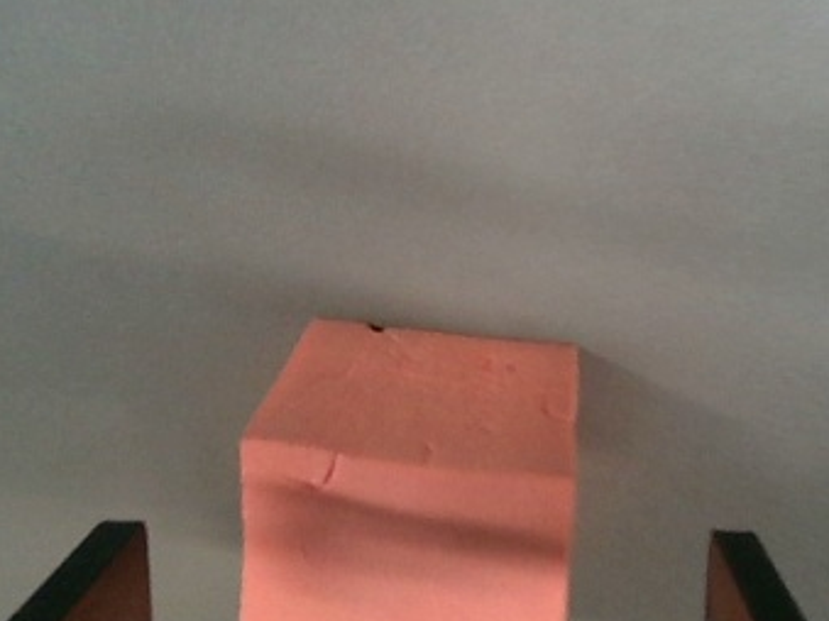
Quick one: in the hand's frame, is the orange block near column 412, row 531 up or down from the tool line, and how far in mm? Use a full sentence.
For the arm to point straight at the orange block near column 412, row 531, its up/down shift in the gripper's own frame is 8 millimetres up.

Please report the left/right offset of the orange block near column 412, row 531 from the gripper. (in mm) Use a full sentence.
Centering the tool tip on the orange block near column 412, row 531 calls for a sideways translation of 3 millimetres left.

